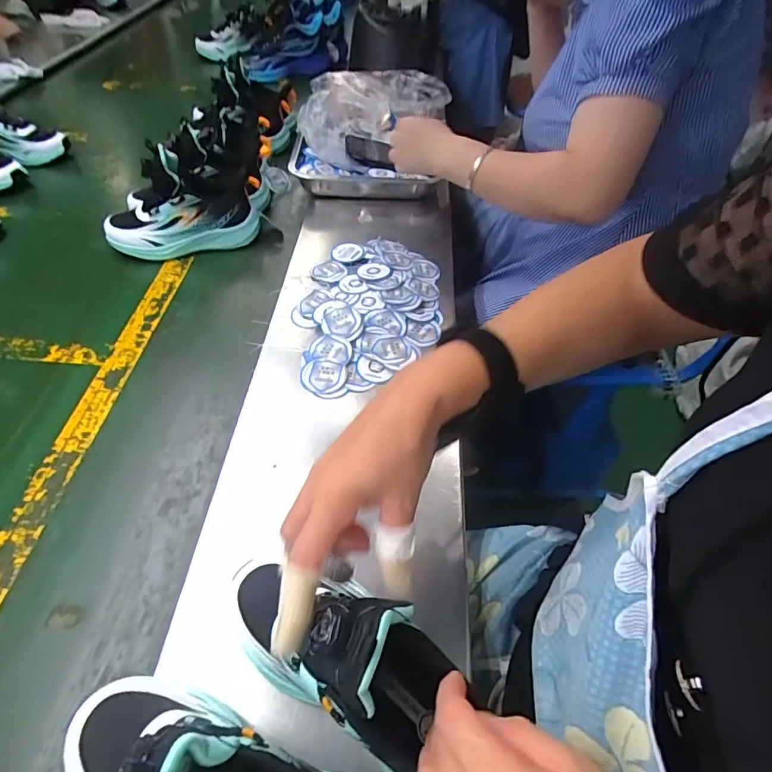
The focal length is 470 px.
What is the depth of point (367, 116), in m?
0.803
